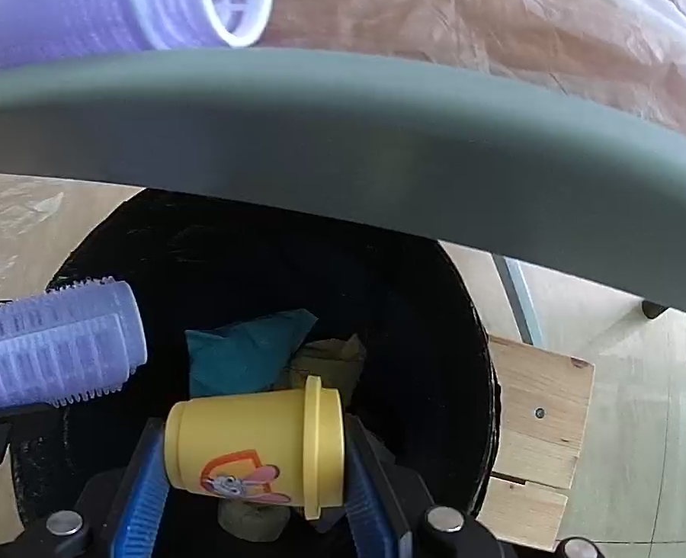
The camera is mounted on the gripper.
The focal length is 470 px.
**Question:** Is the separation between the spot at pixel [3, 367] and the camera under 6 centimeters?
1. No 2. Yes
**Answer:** 1. No

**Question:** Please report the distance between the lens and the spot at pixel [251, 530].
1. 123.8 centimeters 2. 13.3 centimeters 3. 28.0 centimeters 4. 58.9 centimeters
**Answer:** 3. 28.0 centimeters

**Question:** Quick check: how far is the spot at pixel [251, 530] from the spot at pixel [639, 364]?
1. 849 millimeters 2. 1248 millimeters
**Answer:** 1. 849 millimeters

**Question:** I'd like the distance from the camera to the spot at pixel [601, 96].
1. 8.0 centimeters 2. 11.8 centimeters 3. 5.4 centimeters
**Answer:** 1. 8.0 centimeters

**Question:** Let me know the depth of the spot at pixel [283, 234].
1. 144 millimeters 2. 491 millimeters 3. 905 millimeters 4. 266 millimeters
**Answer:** 4. 266 millimeters

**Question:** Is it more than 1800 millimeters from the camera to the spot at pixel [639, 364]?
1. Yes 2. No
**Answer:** 2. No

